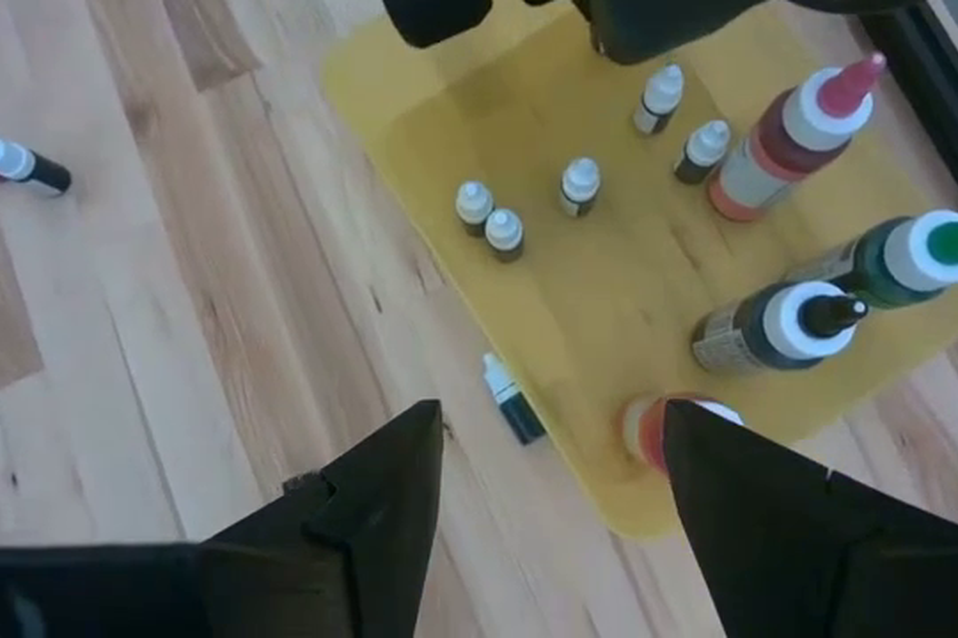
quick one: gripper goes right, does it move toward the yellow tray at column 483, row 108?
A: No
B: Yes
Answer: A
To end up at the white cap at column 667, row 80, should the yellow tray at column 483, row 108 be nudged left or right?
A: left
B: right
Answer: B
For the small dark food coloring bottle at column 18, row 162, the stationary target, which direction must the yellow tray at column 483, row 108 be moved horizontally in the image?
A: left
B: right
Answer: A
